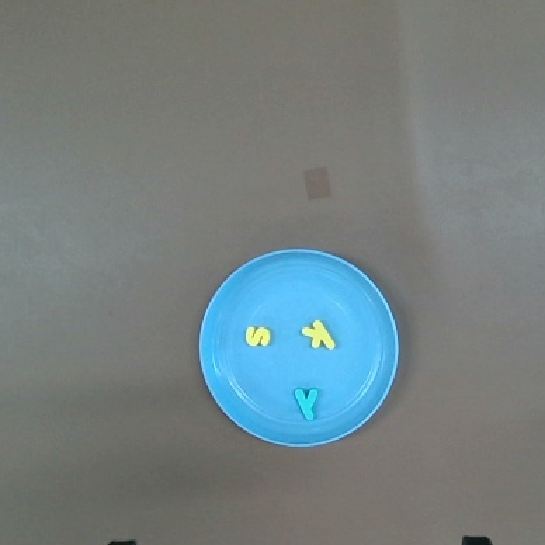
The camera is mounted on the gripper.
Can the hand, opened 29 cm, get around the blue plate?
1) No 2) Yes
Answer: 2
